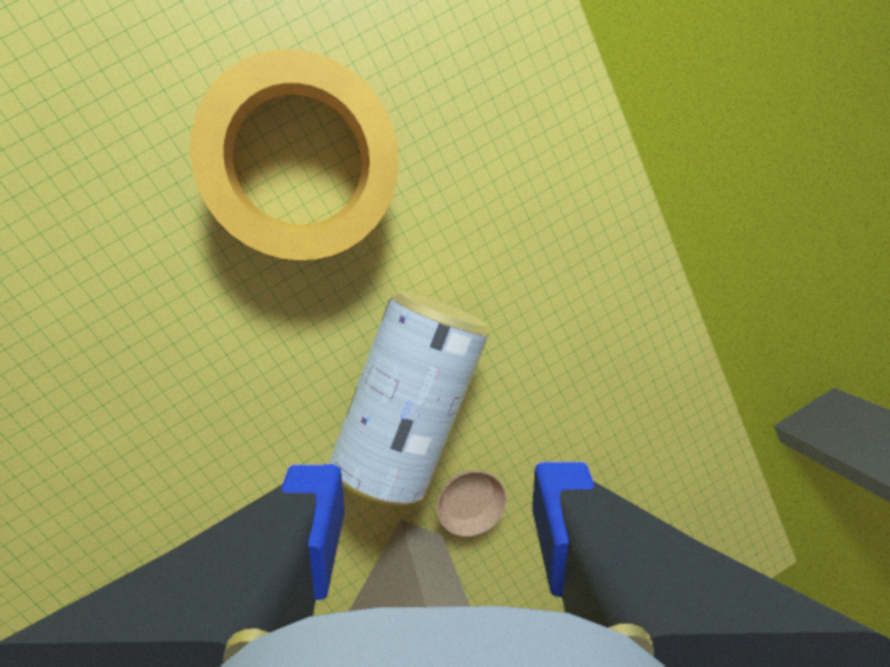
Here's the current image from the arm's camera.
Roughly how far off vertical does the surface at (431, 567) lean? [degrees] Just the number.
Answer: 0
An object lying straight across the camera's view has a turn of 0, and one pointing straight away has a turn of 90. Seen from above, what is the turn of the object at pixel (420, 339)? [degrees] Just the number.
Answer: 68
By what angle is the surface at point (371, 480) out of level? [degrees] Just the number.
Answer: 20
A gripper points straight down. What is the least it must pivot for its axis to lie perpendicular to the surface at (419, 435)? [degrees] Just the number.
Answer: 10
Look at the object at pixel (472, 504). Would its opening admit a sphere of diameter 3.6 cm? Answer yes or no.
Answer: Yes
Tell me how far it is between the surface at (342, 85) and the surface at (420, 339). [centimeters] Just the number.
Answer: 14.3
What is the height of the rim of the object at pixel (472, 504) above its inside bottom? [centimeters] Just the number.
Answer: 1.2
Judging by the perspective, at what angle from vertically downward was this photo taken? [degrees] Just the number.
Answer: 19
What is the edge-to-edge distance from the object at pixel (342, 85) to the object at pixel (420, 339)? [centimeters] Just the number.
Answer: 4.0
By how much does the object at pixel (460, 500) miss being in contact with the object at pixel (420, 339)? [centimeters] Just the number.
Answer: 2.4
